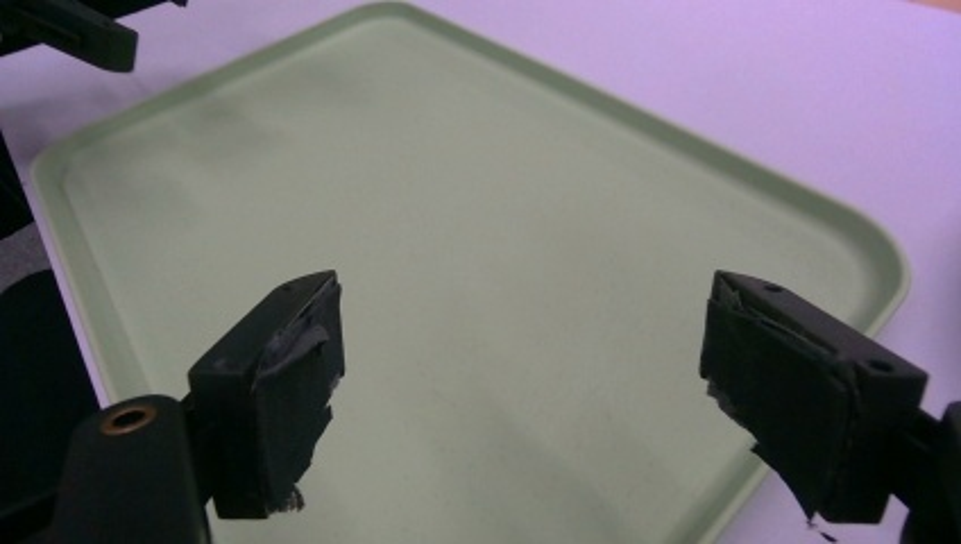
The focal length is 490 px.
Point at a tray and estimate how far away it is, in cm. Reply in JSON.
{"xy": [454, 205], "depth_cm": 24.9}
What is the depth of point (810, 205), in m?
0.212
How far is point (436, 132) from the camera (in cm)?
28.7
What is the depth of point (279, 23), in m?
0.402
